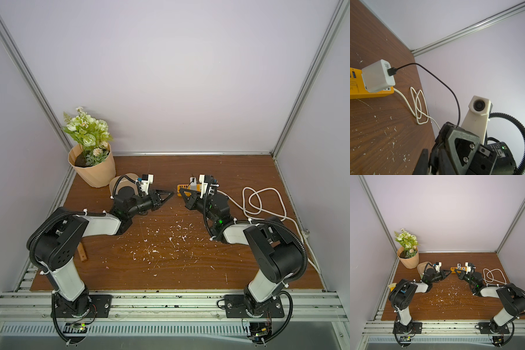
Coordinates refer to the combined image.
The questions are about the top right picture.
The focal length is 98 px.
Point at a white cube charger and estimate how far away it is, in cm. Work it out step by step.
Pixel: (378, 77)
Endpoints: (363, 80), (388, 73)
Size in pixels = sqrt((388 - 363)**2 + (80 - 73)**2) = 26 px
Actual size ~ 5.4 cm
Distance from the camera = focal length * actual size / size in pixels = 98 * 5.4 / 26 = 20.4 cm
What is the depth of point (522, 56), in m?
0.556
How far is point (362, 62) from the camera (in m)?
0.245
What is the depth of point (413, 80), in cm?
54.8
